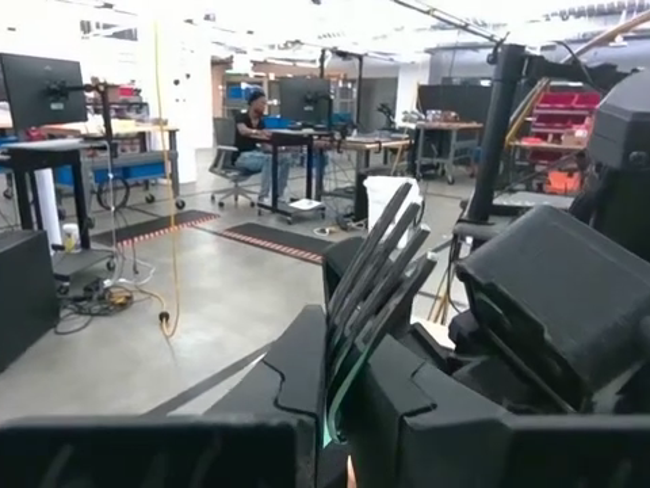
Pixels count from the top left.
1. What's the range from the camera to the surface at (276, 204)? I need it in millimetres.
Approximately 4757 millimetres
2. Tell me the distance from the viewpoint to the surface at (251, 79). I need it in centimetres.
Approximately 566.6 centimetres
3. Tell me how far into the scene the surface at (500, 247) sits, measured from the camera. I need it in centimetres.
Approximately 12.7 centimetres
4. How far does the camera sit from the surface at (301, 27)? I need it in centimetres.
Approximately 538.9 centimetres
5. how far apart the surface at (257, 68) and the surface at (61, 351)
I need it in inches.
Approximately 179.2 inches
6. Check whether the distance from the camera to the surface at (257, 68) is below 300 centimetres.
No
